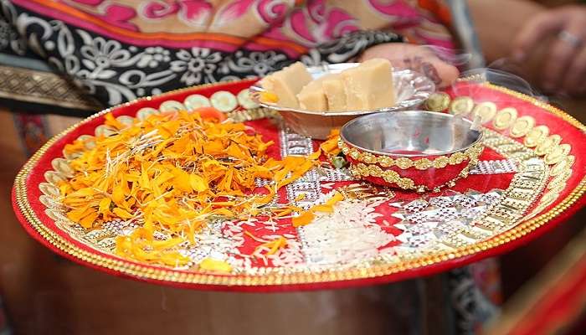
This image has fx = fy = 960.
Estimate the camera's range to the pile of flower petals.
509 mm
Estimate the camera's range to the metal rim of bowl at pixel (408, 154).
506 mm
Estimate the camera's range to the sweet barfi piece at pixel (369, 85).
561 mm
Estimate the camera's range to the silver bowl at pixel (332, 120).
569 mm
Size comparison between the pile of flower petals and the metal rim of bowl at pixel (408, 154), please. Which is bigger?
the pile of flower petals
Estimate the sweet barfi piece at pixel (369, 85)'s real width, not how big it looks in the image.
34 mm
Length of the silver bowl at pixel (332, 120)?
110 mm
